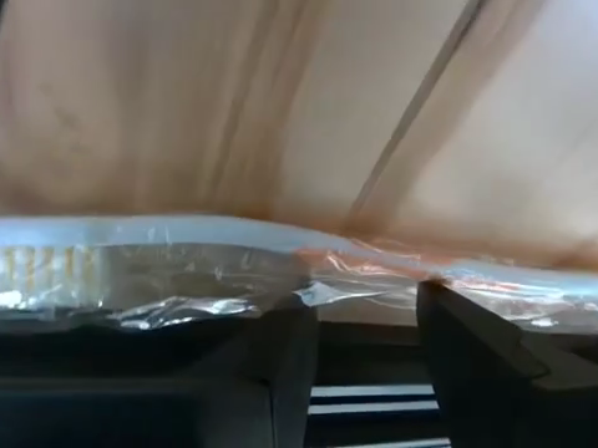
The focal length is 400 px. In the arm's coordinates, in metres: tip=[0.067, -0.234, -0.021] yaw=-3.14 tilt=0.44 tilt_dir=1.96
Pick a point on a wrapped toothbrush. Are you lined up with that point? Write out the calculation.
Wrapped toothbrush: pixel (294, 276)
Going straight down, the gripper lands at: (371, 298)
Error right in the picture ≈ -0.020 m
Error up in the picture ≈ 0.014 m
Picture right, in the arm's axes = (cos(yaw), sin(yaw)) = (cos(-3.14), sin(-3.14)) = (-1.000, -0.002)
Picture up, in the arm's axes = (-sin(yaw), cos(yaw)) = (0.002, -1.000)
Move = error right × picture right + error up × picture up = -0.020 × (-1.000, -0.002) + 0.014 × (0.002, -1.000) = (0.020, -0.014) m
Target = tip + move = (0.067, -0.234) + (0.020, -0.014) = (0.087, -0.248) m
Distance to move = √(0.020² + (-0.014)²) = 0.024 m
Lined up (within 0.02 m)? 0.024 ≥ 0.02, so no
